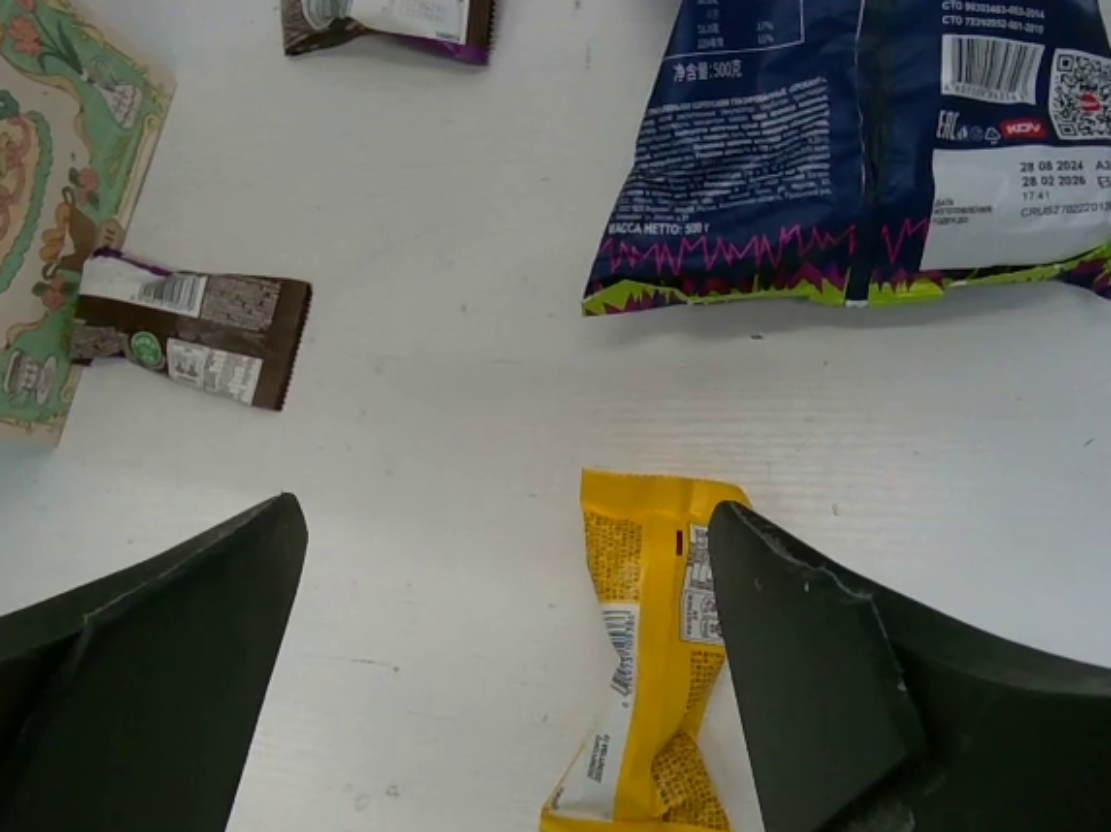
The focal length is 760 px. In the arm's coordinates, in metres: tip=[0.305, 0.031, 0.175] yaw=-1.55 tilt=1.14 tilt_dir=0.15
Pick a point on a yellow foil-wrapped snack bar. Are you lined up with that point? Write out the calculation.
Yellow foil-wrapped snack bar: at (644, 666)
Where the gripper would land if it went straight down: (616, 562)
Error right in the picture ~ 0.009 m
Error up in the picture ~ -0.034 m
Picture right, in the arm's axes = (cos(yaw), sin(yaw)) = (cos(-1.55), sin(-1.55)) = (0.021, -1.000)
Picture up, in the arm's axes = (-sin(yaw), cos(yaw)) = (1.000, 0.021)
Move = error right * picture right + error up * picture up = 0.009 * (0.021, -1.000) + (-0.034) * (1.000, 0.021) = (-0.034, -0.010) m
Target = tip + move = (0.305, 0.031) + (-0.034, -0.010) = (0.271, 0.021) m
Distance to move = sqrt((-0.034)**2 + (-0.010)**2) = 0.035 m
Lined up (within 0.02 m)? 0.035 >= 0.02, so no
